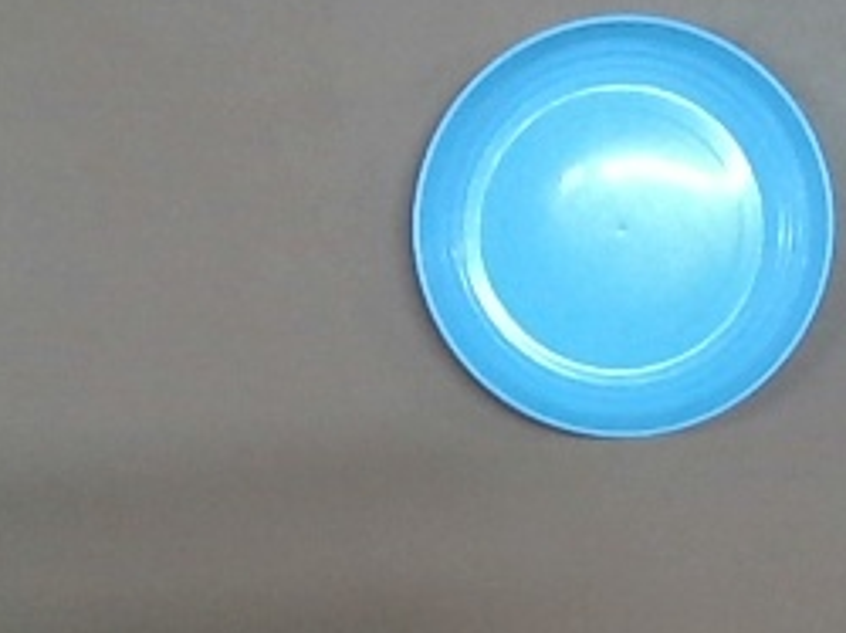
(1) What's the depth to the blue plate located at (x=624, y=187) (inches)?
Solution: 24.9 in
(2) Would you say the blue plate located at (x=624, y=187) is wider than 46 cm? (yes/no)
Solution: No
